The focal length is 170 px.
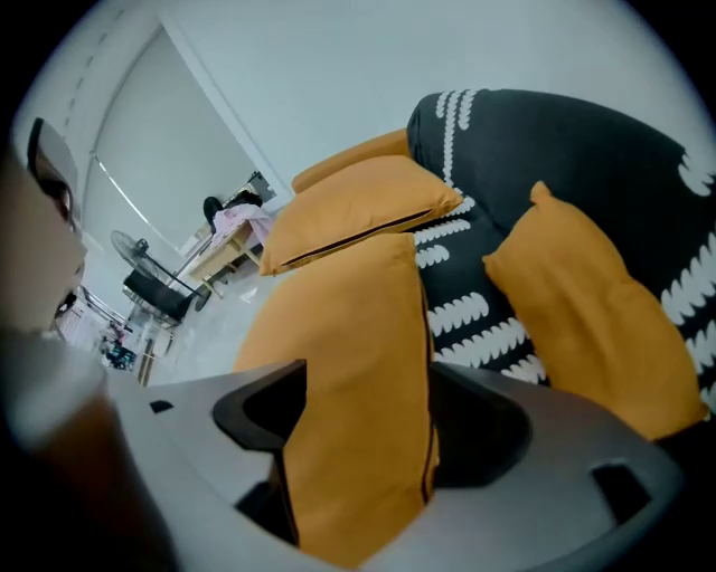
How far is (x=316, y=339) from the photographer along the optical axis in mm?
173

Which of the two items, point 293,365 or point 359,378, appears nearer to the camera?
point 293,365

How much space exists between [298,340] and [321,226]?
0.292 m

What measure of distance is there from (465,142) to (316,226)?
44.2cm

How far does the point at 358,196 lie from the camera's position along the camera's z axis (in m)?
0.377

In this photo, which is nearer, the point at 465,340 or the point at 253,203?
the point at 465,340

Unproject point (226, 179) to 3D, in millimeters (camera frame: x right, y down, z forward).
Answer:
(-1221, -919, 1113)

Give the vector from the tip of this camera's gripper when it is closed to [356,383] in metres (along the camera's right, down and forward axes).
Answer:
(0.000, 0.039, 0.033)

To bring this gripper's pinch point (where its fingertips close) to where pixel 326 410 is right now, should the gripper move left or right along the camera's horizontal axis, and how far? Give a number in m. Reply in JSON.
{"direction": "left", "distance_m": 0.027}

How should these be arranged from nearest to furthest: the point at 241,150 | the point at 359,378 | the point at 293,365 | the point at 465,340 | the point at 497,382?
the point at 497,382
the point at 293,365
the point at 359,378
the point at 465,340
the point at 241,150

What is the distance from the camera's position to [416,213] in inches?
13.02

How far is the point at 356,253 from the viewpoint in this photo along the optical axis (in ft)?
0.801

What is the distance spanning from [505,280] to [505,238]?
0.564 ft

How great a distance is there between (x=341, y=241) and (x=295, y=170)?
3.695ft

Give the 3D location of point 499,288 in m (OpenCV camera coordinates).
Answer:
(0.225, 0.011, 0.236)

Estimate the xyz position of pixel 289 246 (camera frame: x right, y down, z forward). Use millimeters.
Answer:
(-190, -92, 404)

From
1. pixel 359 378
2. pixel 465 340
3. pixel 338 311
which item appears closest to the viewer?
pixel 359 378

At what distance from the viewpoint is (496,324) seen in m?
0.220

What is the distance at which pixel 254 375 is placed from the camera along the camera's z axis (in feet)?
0.186

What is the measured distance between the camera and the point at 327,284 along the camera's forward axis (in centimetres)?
21.8

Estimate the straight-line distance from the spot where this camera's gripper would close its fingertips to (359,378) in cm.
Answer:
5.0

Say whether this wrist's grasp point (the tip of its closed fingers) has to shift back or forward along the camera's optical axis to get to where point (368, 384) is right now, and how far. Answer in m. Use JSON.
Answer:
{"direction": "forward", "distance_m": 0.033}

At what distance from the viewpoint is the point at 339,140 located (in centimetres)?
95.8

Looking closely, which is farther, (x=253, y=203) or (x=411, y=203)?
(x=253, y=203)

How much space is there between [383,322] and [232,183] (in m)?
1.811

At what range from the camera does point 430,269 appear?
1.022 feet

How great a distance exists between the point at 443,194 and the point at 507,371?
33.9 cm
